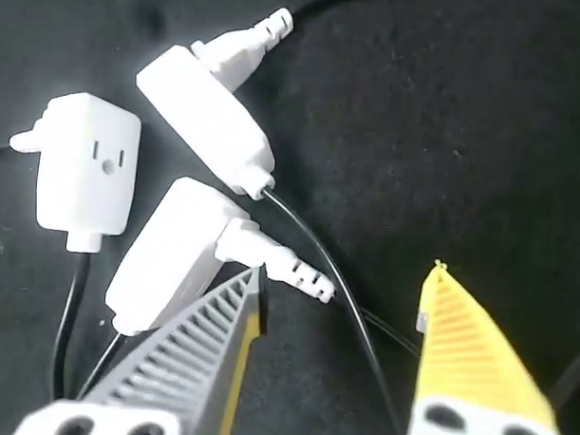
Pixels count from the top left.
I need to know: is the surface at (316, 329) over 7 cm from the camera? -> Yes
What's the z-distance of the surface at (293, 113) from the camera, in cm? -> Approximately 15.7 cm
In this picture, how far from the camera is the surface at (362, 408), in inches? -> Approximately 5.3 in
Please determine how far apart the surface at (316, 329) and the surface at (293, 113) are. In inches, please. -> Approximately 3.0 in
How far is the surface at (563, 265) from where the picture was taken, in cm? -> Approximately 12.5 cm
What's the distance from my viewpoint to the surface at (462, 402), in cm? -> Approximately 7.5 cm
